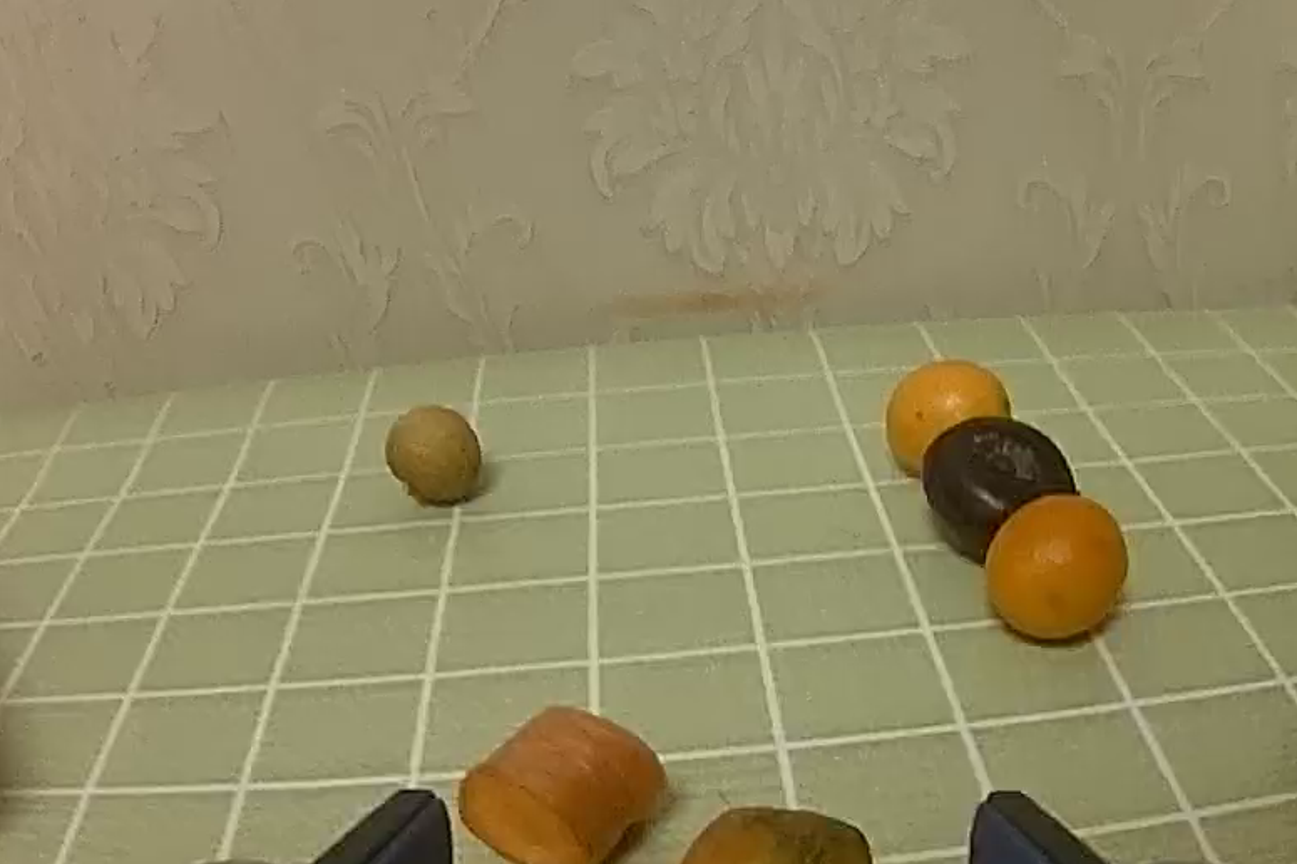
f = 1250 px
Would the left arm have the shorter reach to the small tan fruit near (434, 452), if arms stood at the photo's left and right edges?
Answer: Yes
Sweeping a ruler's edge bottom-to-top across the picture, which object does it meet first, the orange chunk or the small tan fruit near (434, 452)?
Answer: The orange chunk
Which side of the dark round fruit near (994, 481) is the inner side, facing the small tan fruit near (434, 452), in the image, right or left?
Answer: Left
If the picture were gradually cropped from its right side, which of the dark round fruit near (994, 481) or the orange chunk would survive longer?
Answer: The orange chunk
